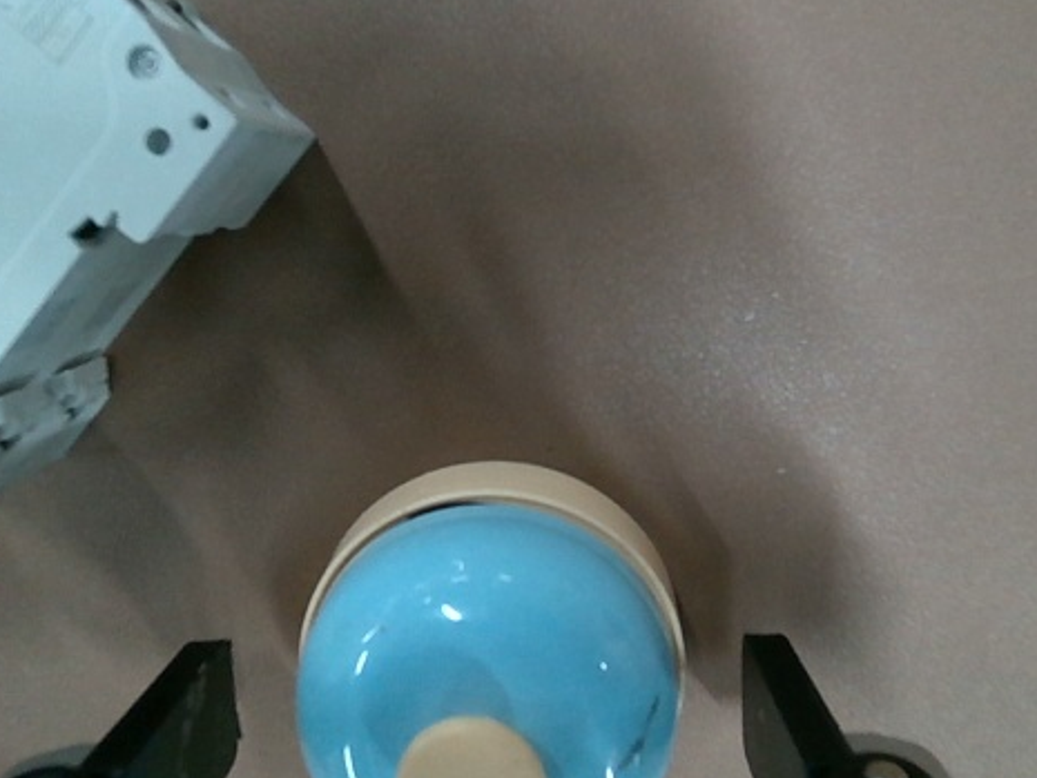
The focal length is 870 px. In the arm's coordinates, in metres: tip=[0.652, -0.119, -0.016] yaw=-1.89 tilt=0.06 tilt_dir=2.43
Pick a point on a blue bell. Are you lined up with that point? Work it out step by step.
Blue bell: at (491, 672)
Going straight down, the gripper lands at: (487, 651)
Error right in the picture ≈ 0.004 m
Error up in the picture ≈ 0.022 m, ignoring height (the point only appears below the landing spot because of the viewpoint)
Picture right, in the arm's axes = (cos(yaw), sin(yaw)) = (cos(-1.89), sin(-1.89)) = (-0.314, -0.949)
Picture up, in the arm's axes = (-sin(yaw), cos(yaw)) = (0.949, -0.314)
Move = error right × picture right + error up × picture up = 0.004 × (-0.314, -0.949) + 0.022 × (0.949, -0.314) = (0.020, -0.011) m
Goal = tip + move = (0.652, -0.119) + (0.020, -0.011) = (0.672, -0.130) m
Distance to move = √(0.020² + (-0.011)²) = 0.023 m
Lined up (within 0.02 m)? 0.023 ≥ 0.02, so no
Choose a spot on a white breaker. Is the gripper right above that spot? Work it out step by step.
White breaker: at (16, 201)
Going straight down, the gripper lands at: (487, 651)
Error right in the picture ≈ -0.053 m
Error up in the picture ≈ 0.086 m
Picture right, in the arm's axes = (cos(yaw), sin(yaw)) = (cos(-1.89), sin(-1.89)) = (-0.314, -0.949)
Picture up, in the arm's axes = (-sin(yaw), cos(yaw)) = (0.949, -0.314)
Move = error right × picture right + error up × picture up = -0.053 × (-0.314, -0.949) + 0.086 × (0.949, -0.314) = (0.098, 0.023) m
Goal = tip + move = (0.652, -0.119) + (0.098, 0.023) = (0.750, -0.096) m
Distance to move = √(0.098² + 0.023²) = 0.101 m
Lined up (within 0.02 m)? 0.101 ≥ 0.02, so no
